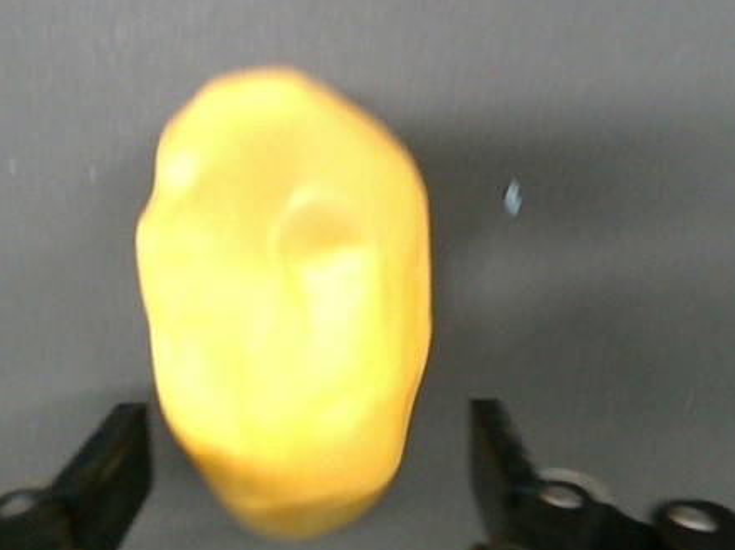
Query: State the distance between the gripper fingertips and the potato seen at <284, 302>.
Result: roughly 66 mm
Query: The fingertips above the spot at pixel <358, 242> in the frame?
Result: no
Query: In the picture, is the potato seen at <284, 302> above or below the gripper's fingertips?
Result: above
